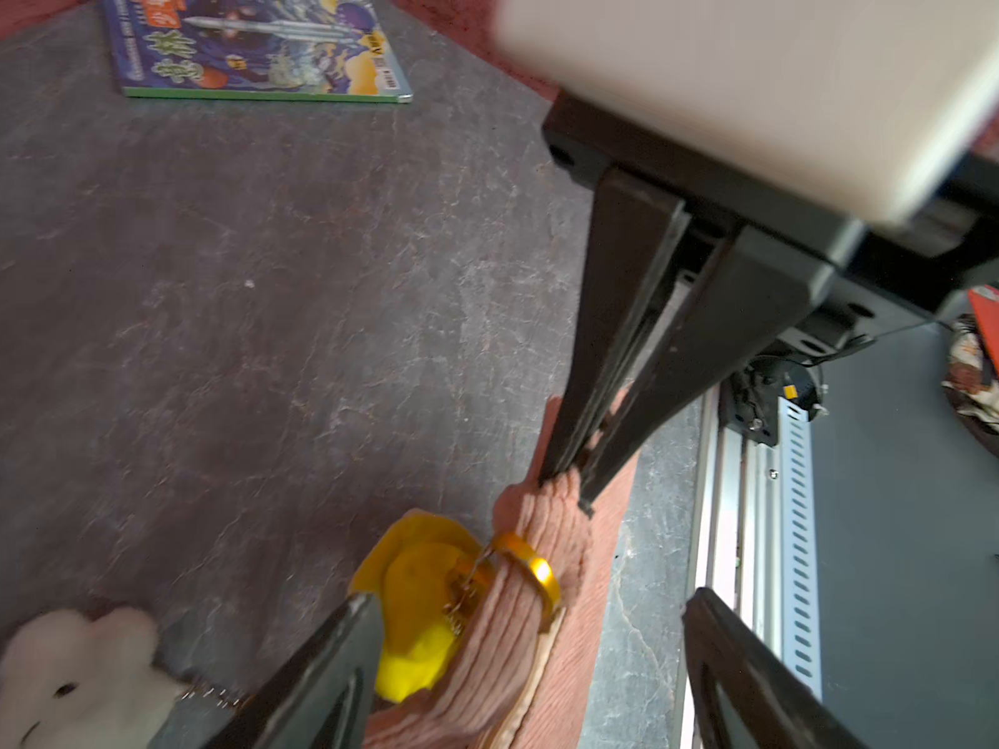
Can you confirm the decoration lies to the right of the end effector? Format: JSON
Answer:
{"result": false}
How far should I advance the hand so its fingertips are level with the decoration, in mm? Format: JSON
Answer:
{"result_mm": 60}
